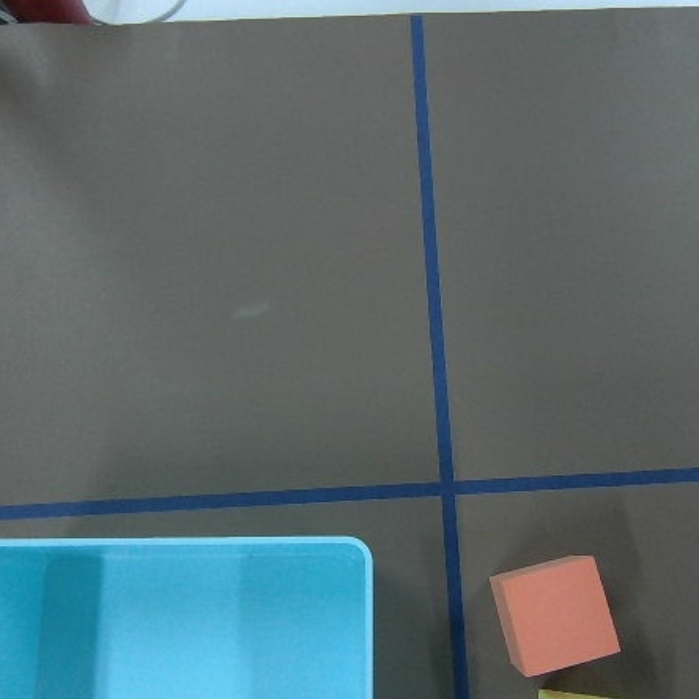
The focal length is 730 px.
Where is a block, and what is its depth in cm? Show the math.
Position in the image: (556, 624)
Edge pixels: (541, 564), (568, 664)
Size in the image = √((568 - 541)² + (664 - 564)²) = 104 px
True size ≈ 6.3 cm
Depth = focal length · true size / size in the image = 730 · 6.3 / 104 = 44.2 cm
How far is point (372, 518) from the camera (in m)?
0.535
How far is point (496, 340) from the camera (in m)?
0.566
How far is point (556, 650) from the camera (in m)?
0.459
